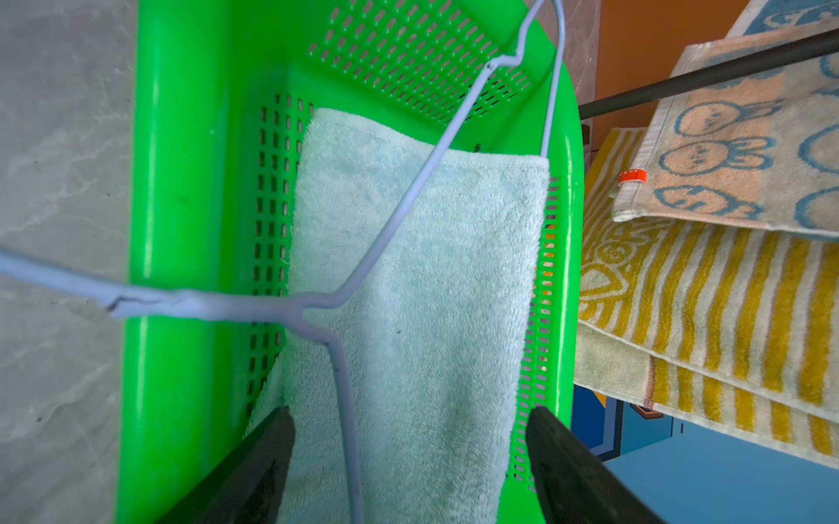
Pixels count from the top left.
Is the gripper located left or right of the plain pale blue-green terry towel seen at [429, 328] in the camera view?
left
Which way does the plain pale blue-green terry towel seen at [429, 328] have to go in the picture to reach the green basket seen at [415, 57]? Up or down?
up
